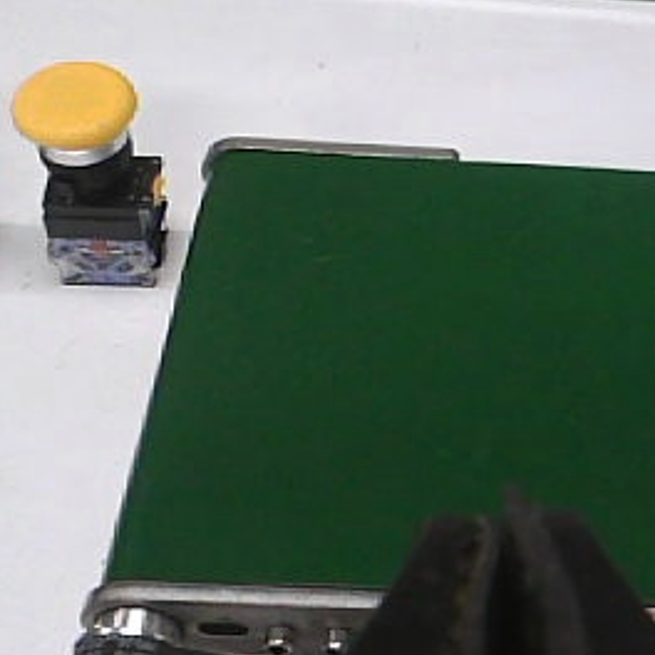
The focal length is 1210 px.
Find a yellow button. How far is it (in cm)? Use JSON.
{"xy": [70, 107], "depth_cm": 38.3}
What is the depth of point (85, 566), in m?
0.363
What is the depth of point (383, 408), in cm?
32.5
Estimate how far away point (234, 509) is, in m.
0.303
